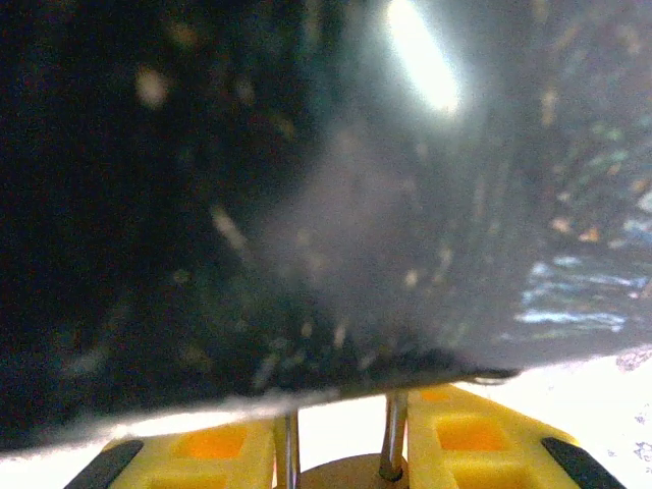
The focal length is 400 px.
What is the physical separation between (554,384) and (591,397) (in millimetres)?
103

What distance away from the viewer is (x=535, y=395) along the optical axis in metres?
0.285

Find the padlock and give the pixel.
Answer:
(346, 477)

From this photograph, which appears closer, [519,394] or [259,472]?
[259,472]

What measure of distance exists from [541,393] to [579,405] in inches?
3.96

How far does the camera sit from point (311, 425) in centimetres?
16.8

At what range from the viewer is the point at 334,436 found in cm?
18.1

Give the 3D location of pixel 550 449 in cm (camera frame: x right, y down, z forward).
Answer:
(3.2, 3.0, 5.8)

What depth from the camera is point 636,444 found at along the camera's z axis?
0.546 m

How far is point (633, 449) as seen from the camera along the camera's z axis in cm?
54.6

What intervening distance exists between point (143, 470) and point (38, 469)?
0.087m

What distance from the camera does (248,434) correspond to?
0.210 feet

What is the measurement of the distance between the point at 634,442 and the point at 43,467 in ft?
2.286

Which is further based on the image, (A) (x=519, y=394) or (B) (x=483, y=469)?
(A) (x=519, y=394)

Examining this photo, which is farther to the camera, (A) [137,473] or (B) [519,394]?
(B) [519,394]

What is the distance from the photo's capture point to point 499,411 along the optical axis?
0.070m

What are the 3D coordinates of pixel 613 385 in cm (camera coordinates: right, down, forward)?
(27.2, 13.5, 38.0)

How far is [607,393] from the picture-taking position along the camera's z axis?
0.382 metres
